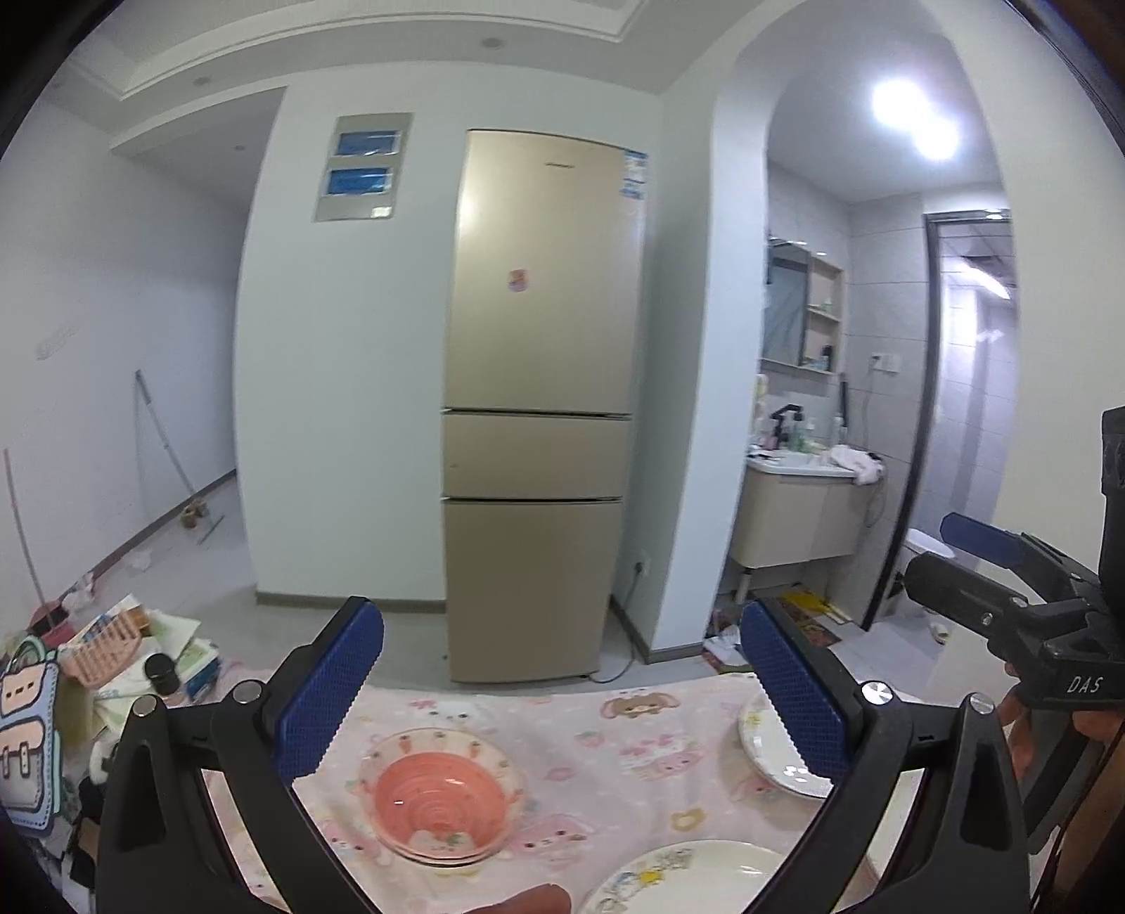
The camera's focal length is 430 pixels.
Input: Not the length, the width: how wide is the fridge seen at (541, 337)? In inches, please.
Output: 20.6 inches
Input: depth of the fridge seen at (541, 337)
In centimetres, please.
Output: 111.0 centimetres
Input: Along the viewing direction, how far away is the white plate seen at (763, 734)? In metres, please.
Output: 0.398 metres
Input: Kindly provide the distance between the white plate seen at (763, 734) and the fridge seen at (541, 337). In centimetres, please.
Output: 101.8 centimetres
